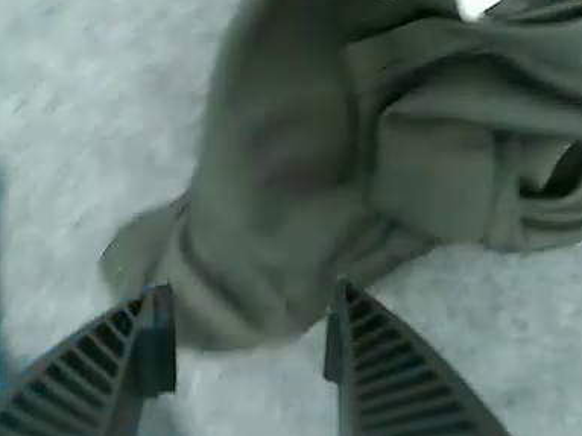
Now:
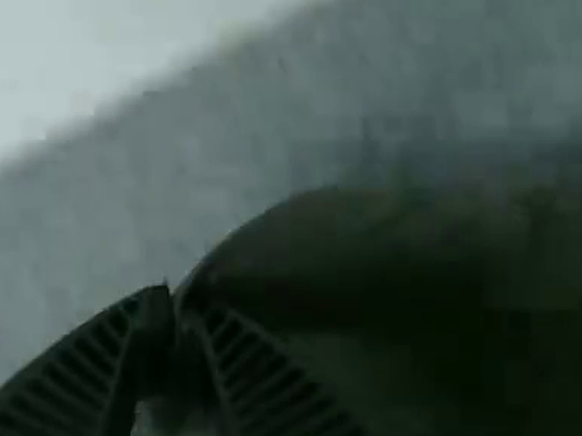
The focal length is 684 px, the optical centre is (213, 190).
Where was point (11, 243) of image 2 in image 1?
out of view
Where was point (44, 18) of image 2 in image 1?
out of view
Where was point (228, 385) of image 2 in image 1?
on the gripper
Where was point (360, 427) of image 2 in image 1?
on the gripper
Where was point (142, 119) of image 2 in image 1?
out of view
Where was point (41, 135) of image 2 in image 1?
out of view
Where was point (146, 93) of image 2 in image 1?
out of view
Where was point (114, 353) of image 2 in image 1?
on the gripper
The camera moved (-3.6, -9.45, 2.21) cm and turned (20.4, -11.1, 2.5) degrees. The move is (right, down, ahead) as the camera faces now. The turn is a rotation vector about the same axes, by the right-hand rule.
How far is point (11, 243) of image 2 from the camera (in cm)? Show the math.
In image 1: out of view, so can't triangulate
Estimated depth ≈ 35.6 cm
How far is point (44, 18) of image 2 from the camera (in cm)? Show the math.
In image 1: out of view, so can't triangulate
Estimated depth ≈ 34.1 cm
